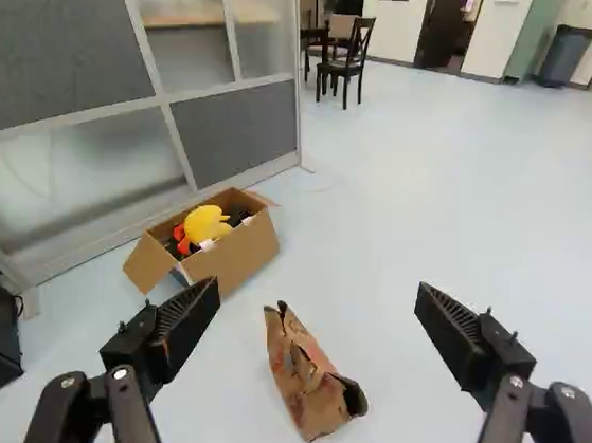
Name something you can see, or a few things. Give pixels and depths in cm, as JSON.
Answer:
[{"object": "open cardboard box", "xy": [239, 257], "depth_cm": 113.0}, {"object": "bag", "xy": [310, 383], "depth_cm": 64.1}]

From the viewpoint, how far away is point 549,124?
8.869ft

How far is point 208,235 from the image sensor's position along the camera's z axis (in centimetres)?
101.3

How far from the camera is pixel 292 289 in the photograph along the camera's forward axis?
1.178 metres

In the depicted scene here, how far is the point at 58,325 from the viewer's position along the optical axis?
3.640 ft

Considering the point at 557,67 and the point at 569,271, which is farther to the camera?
the point at 557,67

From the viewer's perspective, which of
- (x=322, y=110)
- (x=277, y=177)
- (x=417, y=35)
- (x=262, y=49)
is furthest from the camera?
(x=417, y=35)

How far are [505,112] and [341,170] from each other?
8.933ft

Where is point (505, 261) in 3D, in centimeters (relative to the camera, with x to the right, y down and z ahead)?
(109.4, 21.0, 121.9)

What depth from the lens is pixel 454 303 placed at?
13.9 cm

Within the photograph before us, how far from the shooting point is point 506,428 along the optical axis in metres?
0.078

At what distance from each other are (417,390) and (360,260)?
2.003 ft

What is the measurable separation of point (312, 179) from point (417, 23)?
518.3cm

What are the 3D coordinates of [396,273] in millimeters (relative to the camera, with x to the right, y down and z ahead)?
(499, 258, 1210)

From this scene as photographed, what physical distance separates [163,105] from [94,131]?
0.302 metres

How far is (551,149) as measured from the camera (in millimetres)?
2198

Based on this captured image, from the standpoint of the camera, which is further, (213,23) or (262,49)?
(262,49)

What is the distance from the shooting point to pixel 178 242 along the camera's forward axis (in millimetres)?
1116
